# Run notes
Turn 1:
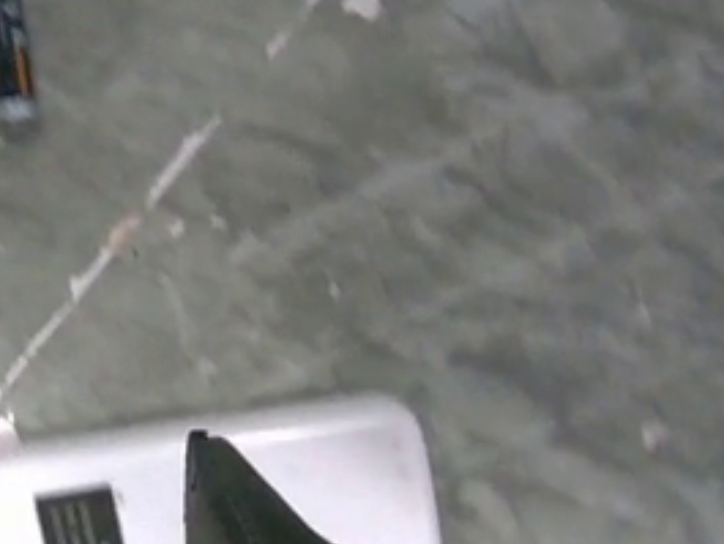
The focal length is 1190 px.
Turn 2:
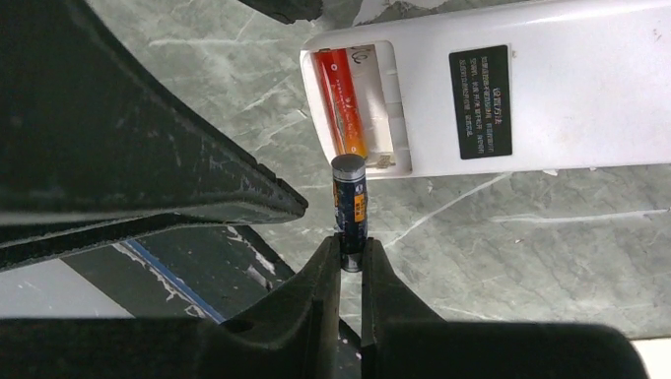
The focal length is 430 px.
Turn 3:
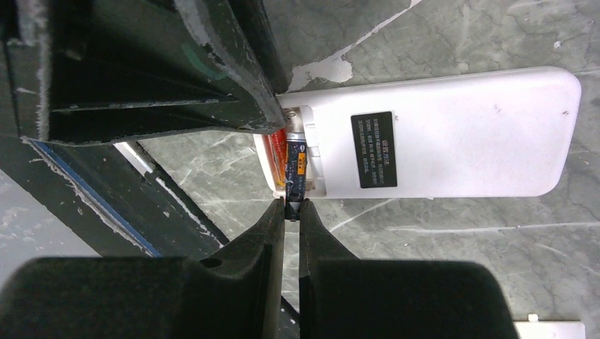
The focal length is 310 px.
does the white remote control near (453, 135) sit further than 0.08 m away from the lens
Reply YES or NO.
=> YES
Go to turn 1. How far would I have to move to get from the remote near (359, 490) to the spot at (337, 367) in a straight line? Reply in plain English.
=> I'd say 0.028 m.
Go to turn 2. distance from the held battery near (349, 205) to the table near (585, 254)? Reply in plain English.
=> Roughly 0.115 m in a straight line.
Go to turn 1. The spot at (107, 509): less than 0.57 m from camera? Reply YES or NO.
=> YES
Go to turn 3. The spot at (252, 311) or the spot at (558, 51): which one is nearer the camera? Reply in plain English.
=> The closer one is the spot at (252, 311).
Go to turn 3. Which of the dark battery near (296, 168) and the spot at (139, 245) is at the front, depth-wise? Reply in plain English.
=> The dark battery near (296, 168) is closest.
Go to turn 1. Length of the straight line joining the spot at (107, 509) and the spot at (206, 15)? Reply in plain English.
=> Just about 0.107 m.
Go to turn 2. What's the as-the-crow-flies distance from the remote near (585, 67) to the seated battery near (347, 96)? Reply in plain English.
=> Estimated: 0.074 m.
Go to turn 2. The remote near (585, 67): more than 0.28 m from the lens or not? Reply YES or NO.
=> NO
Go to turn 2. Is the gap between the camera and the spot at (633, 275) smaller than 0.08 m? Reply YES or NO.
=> NO
